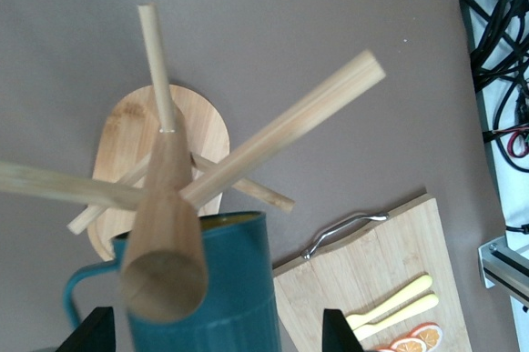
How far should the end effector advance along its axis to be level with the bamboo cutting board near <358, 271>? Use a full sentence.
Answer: The bamboo cutting board near <358, 271> lies ahead of the gripper tips, along the gripper axis, by 28.2 cm.
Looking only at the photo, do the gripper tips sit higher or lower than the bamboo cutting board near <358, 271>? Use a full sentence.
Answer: In the photo, the gripper tips appear lower than the bamboo cutting board near <358, 271>.
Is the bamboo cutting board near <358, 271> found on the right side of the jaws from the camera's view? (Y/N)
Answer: Y
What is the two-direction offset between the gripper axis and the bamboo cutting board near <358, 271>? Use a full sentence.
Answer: Aligning the claw with the bamboo cutting board near <358, 271> in the end effector's frame takes 16.0 cm right and 5.9 cm down.
